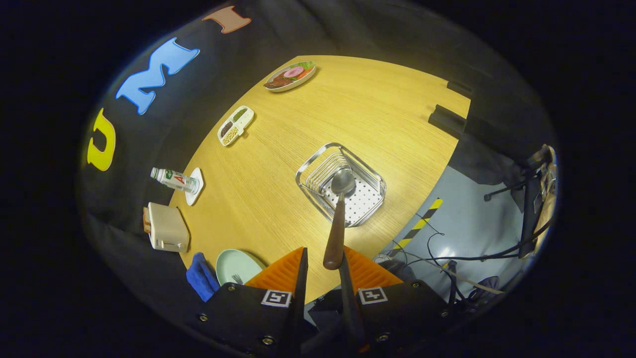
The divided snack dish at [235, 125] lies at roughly 48.7 cm from the camera.
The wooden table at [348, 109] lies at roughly 34.3 cm from the camera.
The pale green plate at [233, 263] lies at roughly 29.9 cm from the camera.
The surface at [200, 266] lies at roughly 30.8 cm from the camera.
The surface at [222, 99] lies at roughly 53.5 cm from the camera.
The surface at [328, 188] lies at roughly 28.0 cm from the camera.
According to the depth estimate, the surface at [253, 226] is 32.8 cm from the camera.
